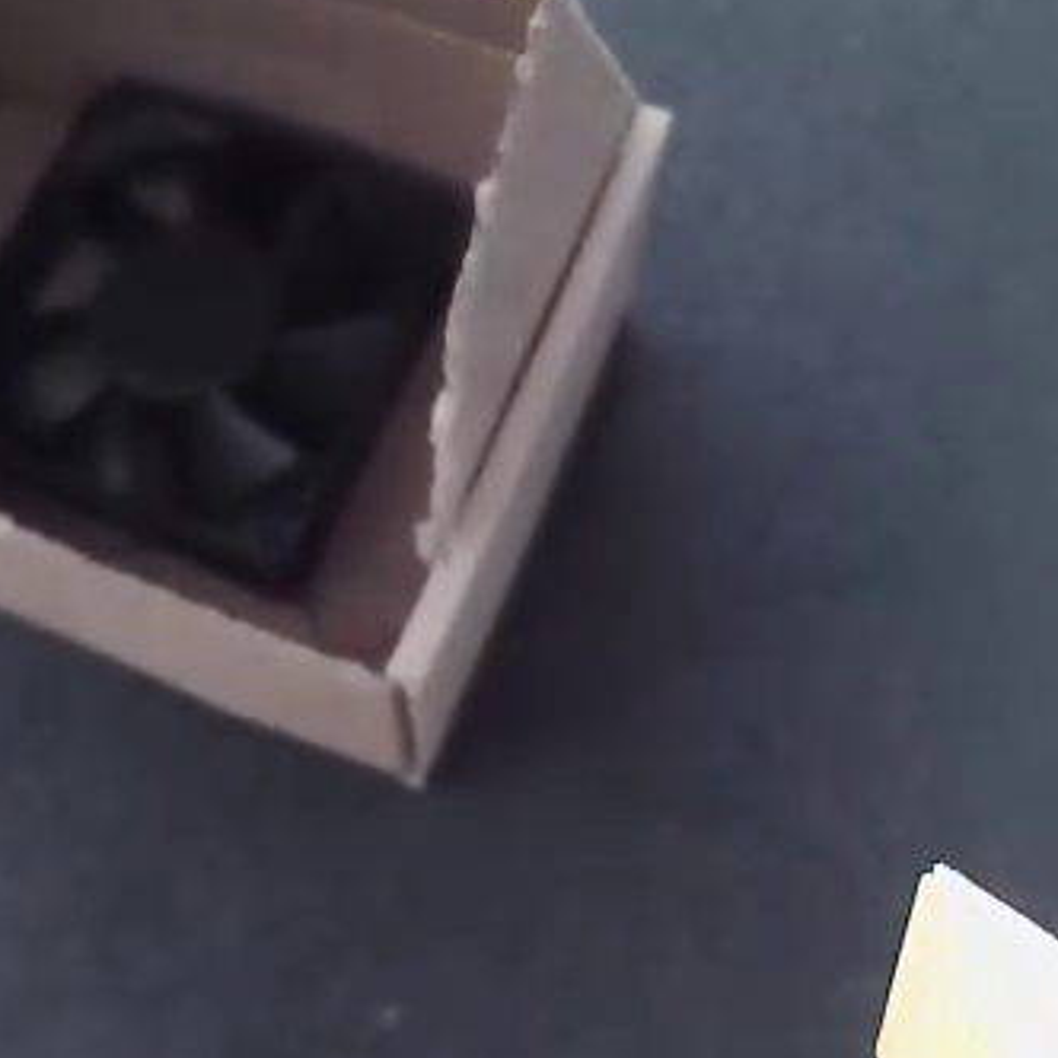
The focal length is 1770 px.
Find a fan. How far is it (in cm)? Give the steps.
Location: (205, 310)
Edges: (21, 228), (383, 409)
Apparent size = √((383 − 21)² + (409 − 228)²) = 405 px
True size ≈ 9.3 cm
Distance = focal length × true size / apparent size = 1770 × 9.3 / 405 = 40.6 cm
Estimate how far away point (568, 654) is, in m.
0.384
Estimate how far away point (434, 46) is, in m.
0.334
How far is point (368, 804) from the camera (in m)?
0.378
